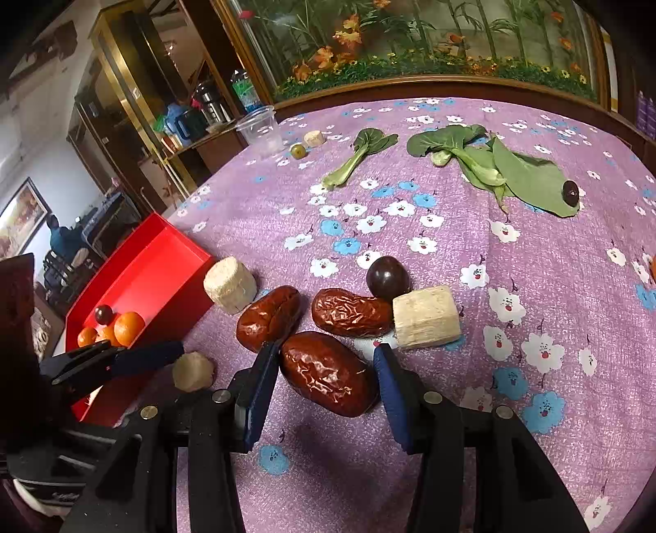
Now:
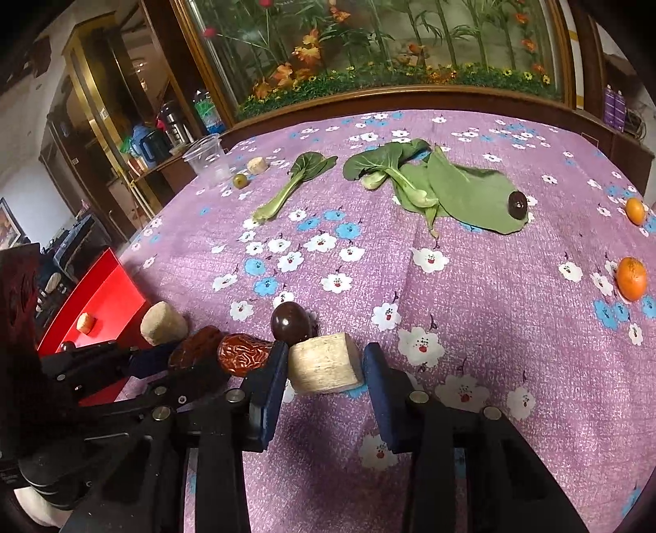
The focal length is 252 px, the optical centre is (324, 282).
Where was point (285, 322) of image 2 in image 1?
[387, 275]
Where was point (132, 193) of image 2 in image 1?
[165, 171]
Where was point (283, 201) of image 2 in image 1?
[351, 171]
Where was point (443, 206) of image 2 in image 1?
[509, 186]
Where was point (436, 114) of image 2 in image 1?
[486, 104]
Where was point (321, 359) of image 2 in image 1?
[432, 310]
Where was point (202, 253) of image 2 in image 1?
[269, 215]
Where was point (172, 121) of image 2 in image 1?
[208, 100]
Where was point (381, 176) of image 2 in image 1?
[447, 155]
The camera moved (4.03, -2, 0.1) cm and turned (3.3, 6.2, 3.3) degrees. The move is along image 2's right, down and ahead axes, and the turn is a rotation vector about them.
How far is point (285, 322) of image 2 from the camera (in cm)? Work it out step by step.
Match in image 1: (387, 275)
Lens distortion: small
With the camera's turn undone = (387, 275) rotated by (-3.3, -6.2, -3.3) degrees = (359, 287)
Shift in x = 359 - 285 = 74 px
Pixels from centre = 359 - 324 = 35 px
Depth = (focal length * move right - pixels from centre * move ahead) / shift = (252 * 4.03 - 35 * 0.1) / 74 = (1015.56 - 3.5) / 74 = 1012.06 / 74 = 13.7 cm
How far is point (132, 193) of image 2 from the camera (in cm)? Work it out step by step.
Match in image 1: (165, 171)
Lens distortion: too large to triangulate
Estimated depth ~ 162.3 cm
